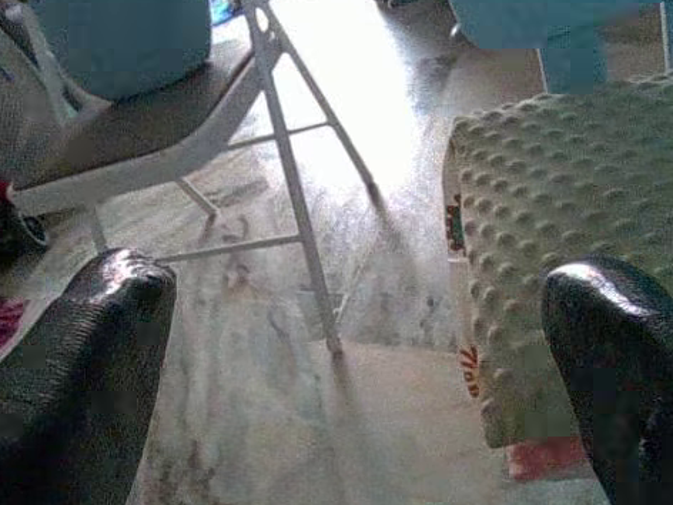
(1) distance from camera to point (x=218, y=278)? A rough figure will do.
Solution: 1190 millimeters
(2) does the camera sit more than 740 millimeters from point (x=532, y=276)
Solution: no
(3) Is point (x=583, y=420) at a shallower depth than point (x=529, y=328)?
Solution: yes
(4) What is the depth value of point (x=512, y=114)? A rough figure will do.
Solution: 473 millimeters
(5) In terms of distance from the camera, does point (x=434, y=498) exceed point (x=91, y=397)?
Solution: yes
